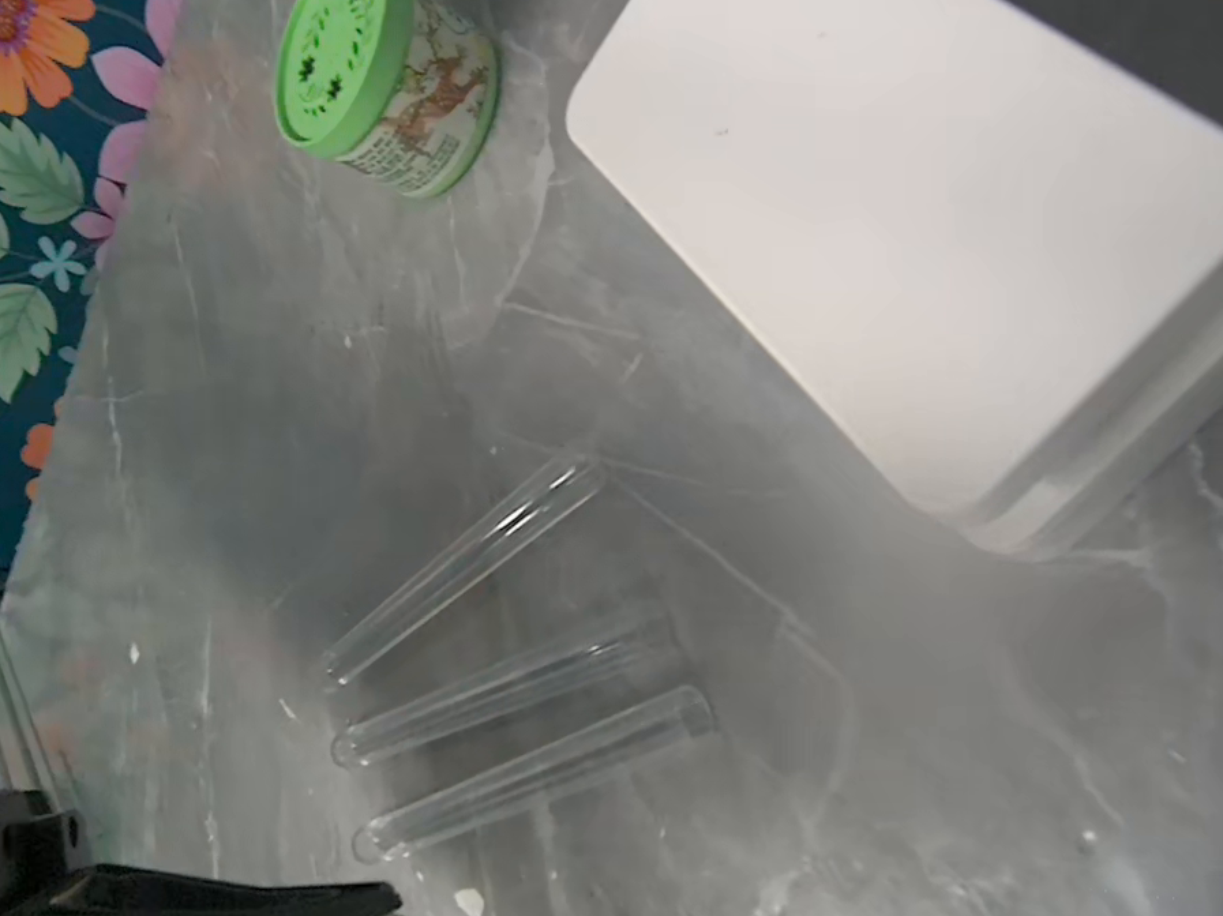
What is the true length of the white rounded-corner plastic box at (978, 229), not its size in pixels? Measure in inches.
Probably 5.7 in.

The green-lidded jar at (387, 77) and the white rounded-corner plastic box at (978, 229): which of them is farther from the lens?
The green-lidded jar is farther.

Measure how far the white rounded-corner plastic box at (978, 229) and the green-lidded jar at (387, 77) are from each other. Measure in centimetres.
The distance is about 21.2 cm.

